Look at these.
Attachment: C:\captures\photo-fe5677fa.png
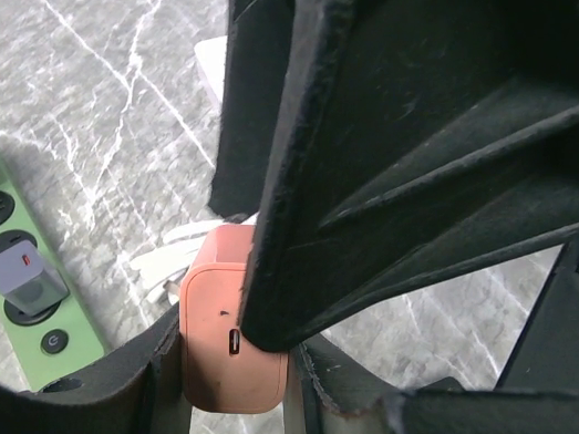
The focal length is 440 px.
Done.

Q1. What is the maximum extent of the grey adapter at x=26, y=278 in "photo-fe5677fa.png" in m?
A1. 0.043 m

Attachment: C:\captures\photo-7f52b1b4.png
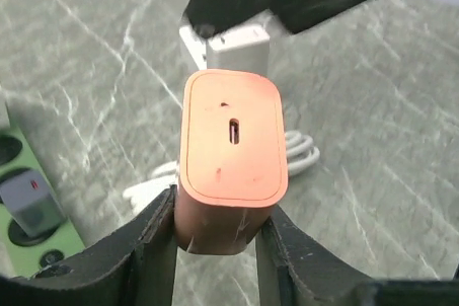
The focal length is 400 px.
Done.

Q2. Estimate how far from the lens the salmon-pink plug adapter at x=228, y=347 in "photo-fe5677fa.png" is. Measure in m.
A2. 0.110 m

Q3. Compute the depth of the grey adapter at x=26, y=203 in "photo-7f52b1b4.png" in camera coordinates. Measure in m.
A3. 0.256 m

